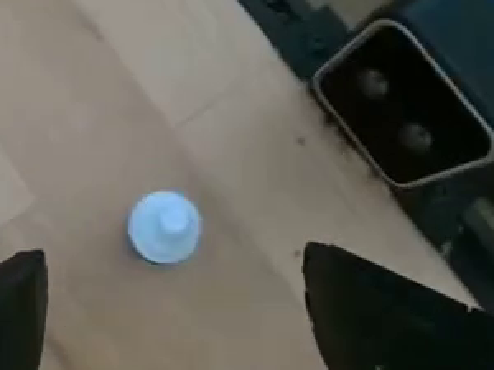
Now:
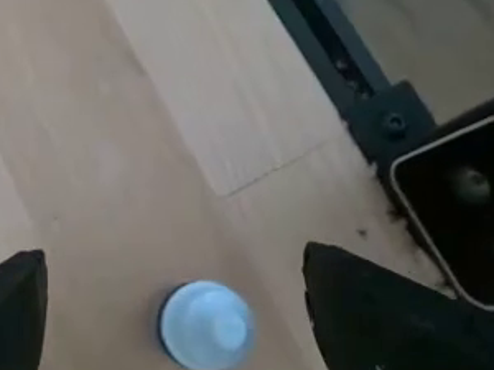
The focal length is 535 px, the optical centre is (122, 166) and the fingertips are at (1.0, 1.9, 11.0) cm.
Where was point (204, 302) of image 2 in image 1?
[157, 203]
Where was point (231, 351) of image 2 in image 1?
[189, 239]
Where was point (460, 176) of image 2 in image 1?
[365, 77]
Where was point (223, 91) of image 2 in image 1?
[168, 37]
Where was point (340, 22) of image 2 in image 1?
out of view
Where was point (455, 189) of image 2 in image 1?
[363, 89]
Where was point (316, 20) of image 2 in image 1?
out of view
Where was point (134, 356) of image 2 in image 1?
[114, 269]
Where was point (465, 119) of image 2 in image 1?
[358, 28]
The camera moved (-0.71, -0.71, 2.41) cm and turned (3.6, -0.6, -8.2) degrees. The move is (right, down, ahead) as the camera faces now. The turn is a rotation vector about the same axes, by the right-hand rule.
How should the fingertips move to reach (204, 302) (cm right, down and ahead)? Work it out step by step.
In image 1: (157, 203)
Lens distortion: small
Corrected for the turn = (157, 203) rotated by (-3.6, 0.6, 8.2) degrees = (155, 242)
Disparity in y = 242 - 302 = -60 px
Pixels from centre = 242 - 166 = 76 px
Depth = (focal length × move down - pixels from centre × move ahead) / disparity = (535 × (-0.71) - 76 × 2.41) / (-60) = (-379.85 - 183.16) / (-60) = -563.01 / (-60) = 9.4 cm
Right of the camera = (x - centre x) × depth / focal length = (204 - 122) × 9.4 / 535 = 1.4 cm
Down from the camera = (y - centre y) × depth / focal length = (302 - 166) × 9.4 / 535 = 2.4 cm
From the fingertips = (right, down, depth) - fingertips = (1.4, 2.4, 9.4) - (1.0, 1.9, 11.0) = (0.4, 0.5, -1.6) cm
Between the fingers? yes
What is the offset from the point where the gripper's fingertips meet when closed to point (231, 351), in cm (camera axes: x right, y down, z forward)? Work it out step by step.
In image 1: (189, 239)
Lens distortion: small
Corrected for the turn = (189, 239) rotated by (-3.6, 0.6, 8.2) degrees = (182, 283)
Disparity in y = 283 - 351 = -68 px
Pixels from centre = 283 - 166 = 117 px
Depth = (focal length × move down - pixels from centre × move ahead) / disparity = (535 × (-0.71) - 117 × 2.41) / (-68) = (-379.85 - 281.97) / (-68) = -661.82 / (-68) = 9.7 cm
Right of the camera = (x - centre x) × depth / focal length = (231 - 122) × 9.7 / 535 = 2.0 cm
Down from the camera = (y - centre y) × depth / focal length = (351 - 166) × 9.7 / 535 = 3.4 cm
From the fingertips = (right, down, depth) - fingertips = (2.0, 3.4, 9.7) - (1.0, 1.9, 11.0) = (1.0, 1.5, -1.3) cm
Between the fingers? yes
